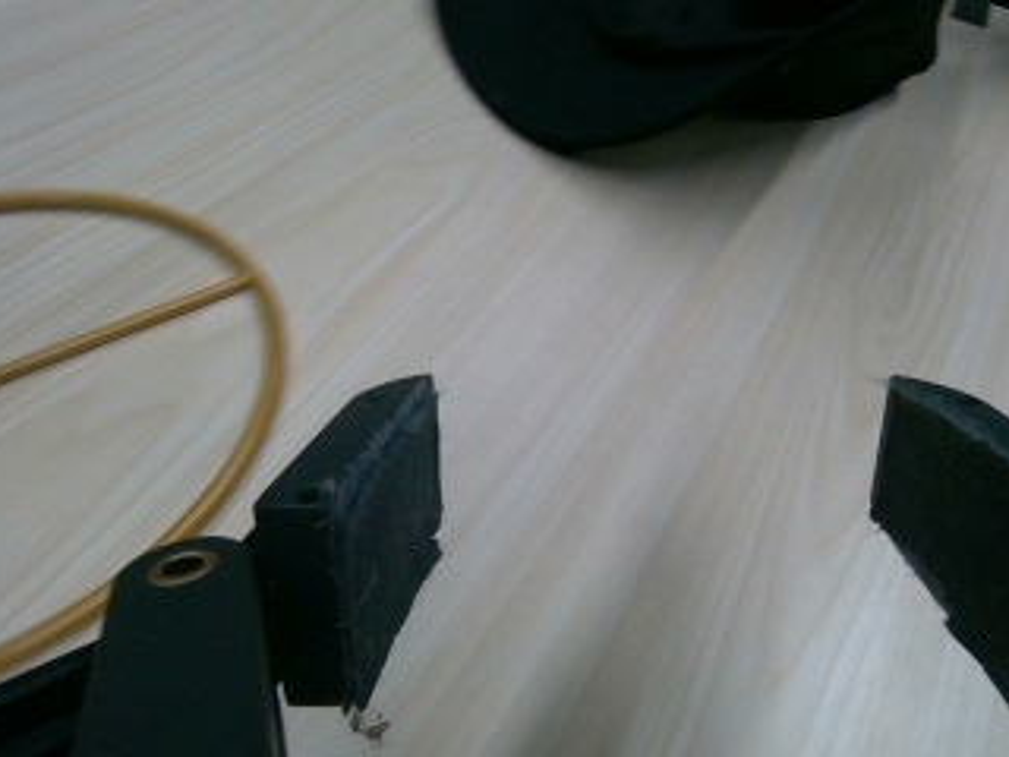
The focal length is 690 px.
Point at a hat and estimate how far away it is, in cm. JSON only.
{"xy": [597, 70], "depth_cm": 28.4}
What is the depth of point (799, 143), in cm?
29.4
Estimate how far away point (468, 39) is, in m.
0.31
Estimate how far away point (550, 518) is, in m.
0.17
